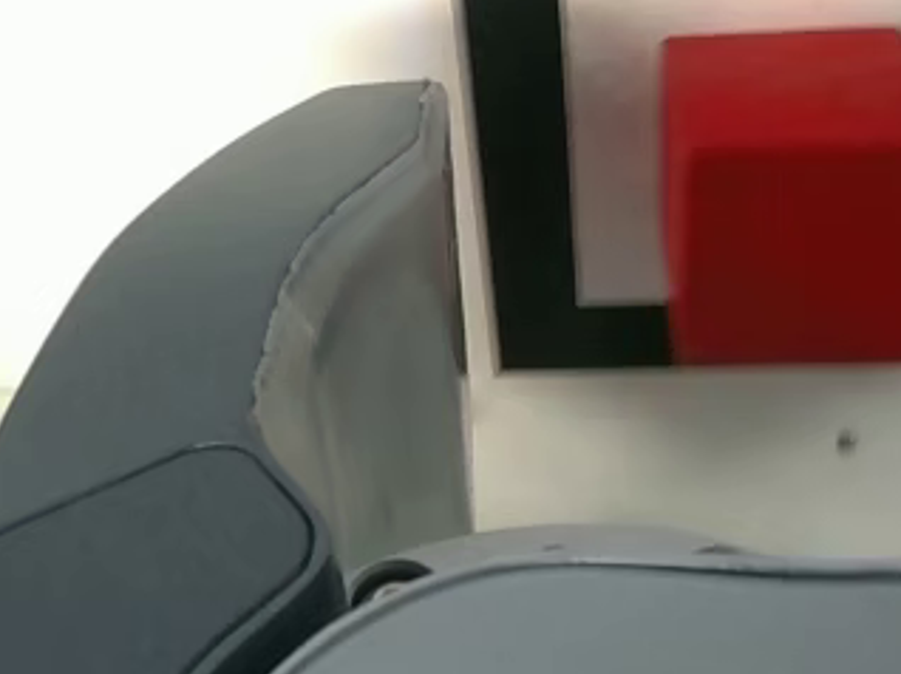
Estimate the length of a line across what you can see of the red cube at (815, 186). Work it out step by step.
True span: about 5.4 cm
Endpoints: (812, 33), (819, 362)
Span in the image = sqrt((819 - 812)^2 + (362 - 33)^2) = 329 px
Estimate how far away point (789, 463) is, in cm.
23.9
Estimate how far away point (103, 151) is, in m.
0.21
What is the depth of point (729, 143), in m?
0.16
